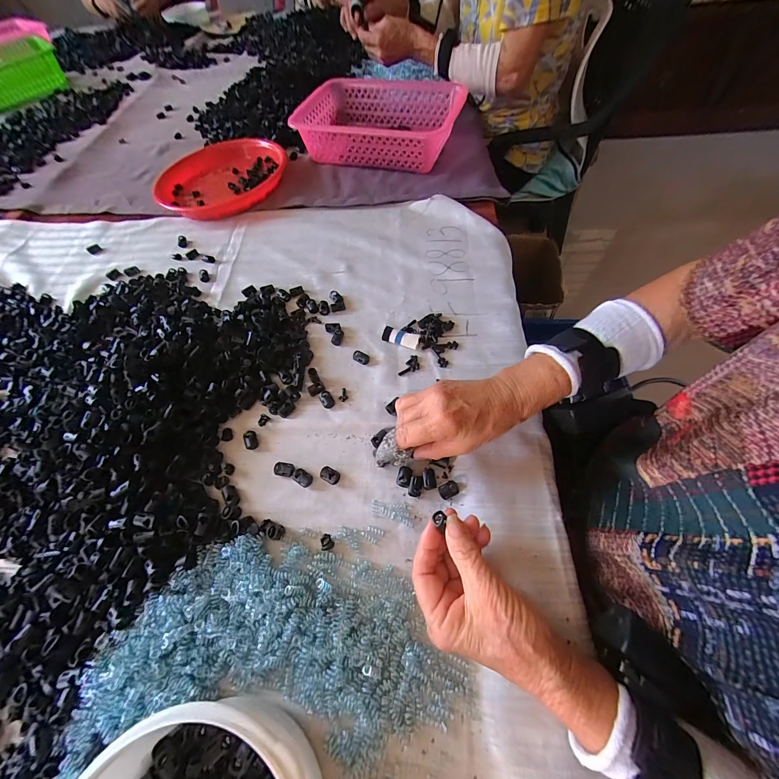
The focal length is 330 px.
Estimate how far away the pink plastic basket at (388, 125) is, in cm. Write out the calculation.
Endpoints: (288, 120), (454, 125)
Real size ≈ 29.8 cm
Size in pixels = √((454 − 288)² + (125 − 120)²) = 166 px
Depth = focal length × real size ÷ size in pixels = 330 × 29.8 ÷ 166 = 59.2 cm
